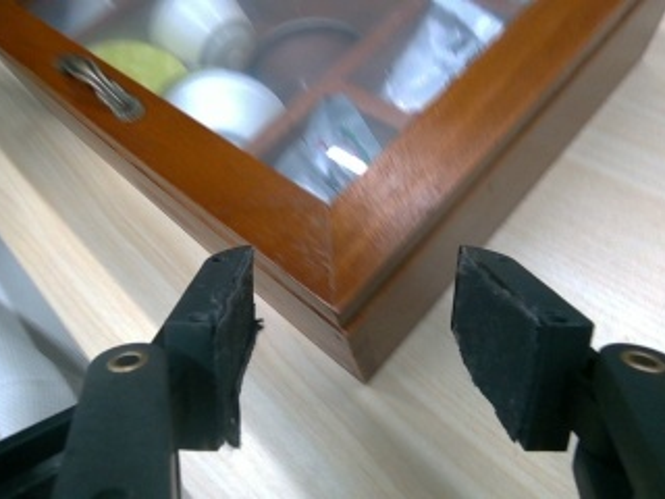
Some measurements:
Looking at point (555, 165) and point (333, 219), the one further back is point (555, 165).
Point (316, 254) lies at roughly 0.11m from the camera.
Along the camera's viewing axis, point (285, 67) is 0.17m out.
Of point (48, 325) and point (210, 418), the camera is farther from point (48, 325).
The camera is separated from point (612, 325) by 0.15m.
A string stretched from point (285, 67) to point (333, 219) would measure 0.08m.
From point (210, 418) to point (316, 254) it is 0.05m.
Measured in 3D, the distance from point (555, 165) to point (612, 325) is 0.07m.
